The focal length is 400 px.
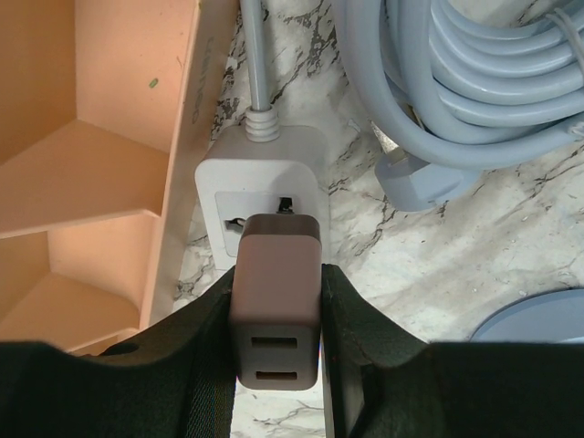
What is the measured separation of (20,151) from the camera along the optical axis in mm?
152

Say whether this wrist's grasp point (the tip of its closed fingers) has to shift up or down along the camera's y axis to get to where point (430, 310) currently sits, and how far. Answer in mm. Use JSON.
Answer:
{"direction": "down", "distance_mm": 30}

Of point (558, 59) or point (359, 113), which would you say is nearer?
point (558, 59)

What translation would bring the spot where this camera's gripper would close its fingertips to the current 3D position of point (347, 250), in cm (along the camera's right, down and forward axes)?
(3.2, -0.4, 5.2)

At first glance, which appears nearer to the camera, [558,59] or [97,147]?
[558,59]

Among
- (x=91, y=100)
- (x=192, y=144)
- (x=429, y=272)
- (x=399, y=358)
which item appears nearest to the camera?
(x=399, y=358)

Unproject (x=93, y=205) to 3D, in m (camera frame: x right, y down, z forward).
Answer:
(-0.072, -0.005, 0.145)

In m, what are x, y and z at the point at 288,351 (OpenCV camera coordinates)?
(-0.001, 0.039, 0.114)

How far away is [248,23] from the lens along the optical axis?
0.140 meters

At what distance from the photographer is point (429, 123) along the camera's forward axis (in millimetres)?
108

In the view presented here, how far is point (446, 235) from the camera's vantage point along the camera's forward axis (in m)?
0.185

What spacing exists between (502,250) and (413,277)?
0.044 meters

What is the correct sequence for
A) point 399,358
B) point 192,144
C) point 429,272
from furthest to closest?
point 429,272 → point 192,144 → point 399,358

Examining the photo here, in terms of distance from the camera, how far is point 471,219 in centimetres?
17.8

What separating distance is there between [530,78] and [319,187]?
0.076m

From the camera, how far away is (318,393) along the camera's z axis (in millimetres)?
281

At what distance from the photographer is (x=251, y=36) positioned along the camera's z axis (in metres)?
0.143

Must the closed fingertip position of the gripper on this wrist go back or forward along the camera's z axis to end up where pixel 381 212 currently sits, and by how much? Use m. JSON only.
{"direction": "forward", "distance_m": 0.035}

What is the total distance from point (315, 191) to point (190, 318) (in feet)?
0.242

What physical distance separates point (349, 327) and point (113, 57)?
0.144m

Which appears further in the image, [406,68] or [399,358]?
[406,68]

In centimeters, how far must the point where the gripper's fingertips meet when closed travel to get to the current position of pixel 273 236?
2.8

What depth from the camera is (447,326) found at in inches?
8.64

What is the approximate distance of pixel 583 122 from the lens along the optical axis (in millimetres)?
110

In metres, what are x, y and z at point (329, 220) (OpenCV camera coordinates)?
(0.018, 0.001, 0.186)

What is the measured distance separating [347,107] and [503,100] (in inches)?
2.46

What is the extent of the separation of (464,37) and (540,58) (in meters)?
0.022
